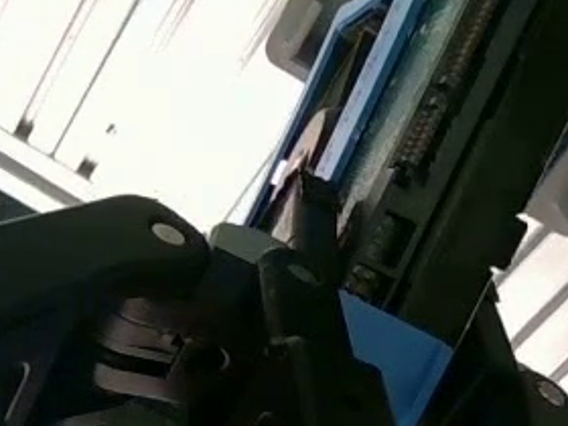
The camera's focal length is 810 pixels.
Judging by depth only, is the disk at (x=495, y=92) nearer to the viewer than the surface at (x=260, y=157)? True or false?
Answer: true
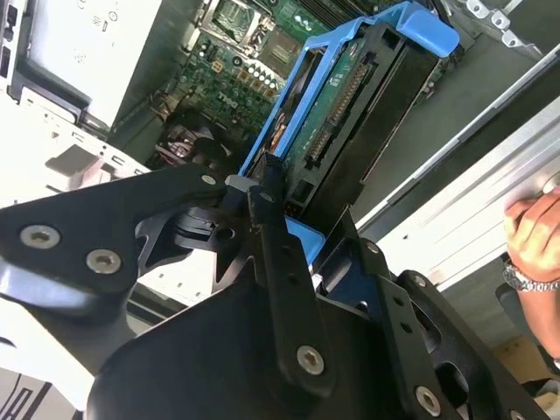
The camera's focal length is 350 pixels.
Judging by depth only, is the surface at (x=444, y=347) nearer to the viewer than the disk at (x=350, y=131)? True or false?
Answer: true
